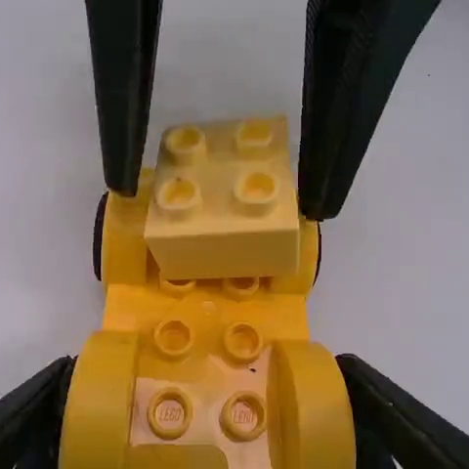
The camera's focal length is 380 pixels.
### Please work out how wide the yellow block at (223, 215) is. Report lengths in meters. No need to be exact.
0.03

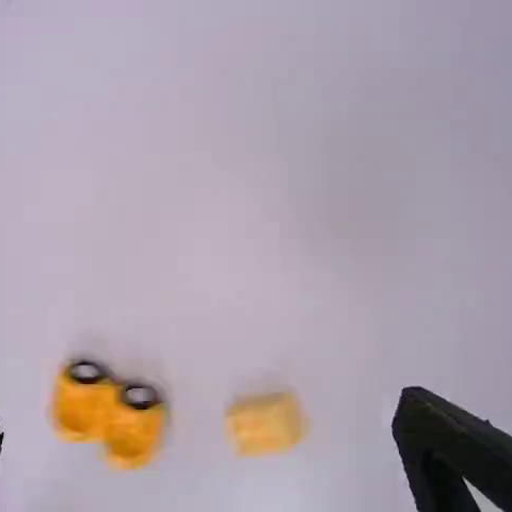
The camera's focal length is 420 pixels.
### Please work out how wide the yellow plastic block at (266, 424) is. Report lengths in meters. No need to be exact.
0.04

